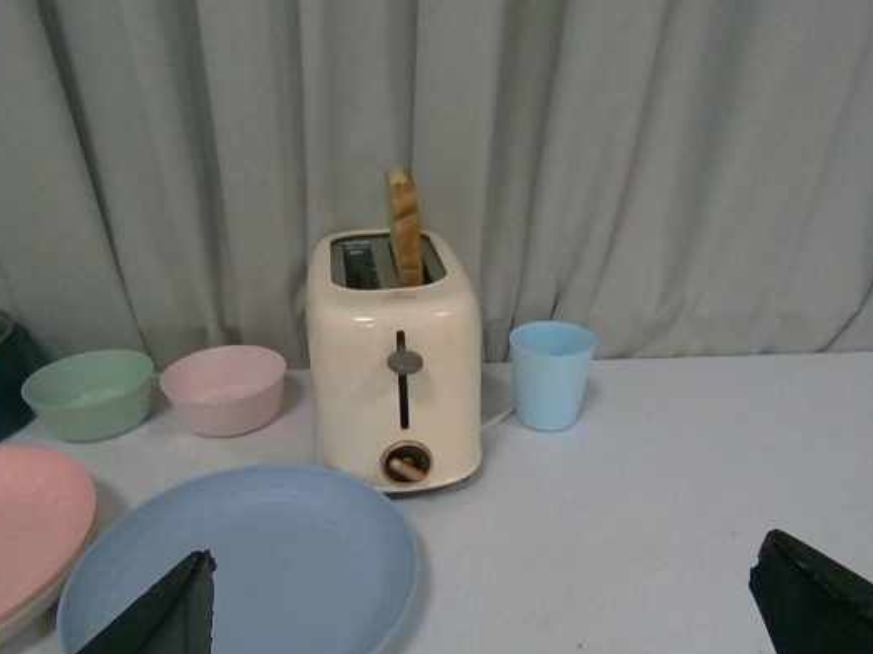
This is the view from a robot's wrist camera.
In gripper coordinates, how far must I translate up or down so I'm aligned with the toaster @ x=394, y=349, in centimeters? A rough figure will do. Shift 13 centimeters down.
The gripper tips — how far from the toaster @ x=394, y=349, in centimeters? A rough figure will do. Estimated at 37 centimeters.
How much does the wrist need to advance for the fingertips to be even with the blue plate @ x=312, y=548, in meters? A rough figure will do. 0.29 meters or so.
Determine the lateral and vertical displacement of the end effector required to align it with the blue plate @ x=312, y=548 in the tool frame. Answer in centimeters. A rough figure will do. It's 8 centimeters left and 26 centimeters down.
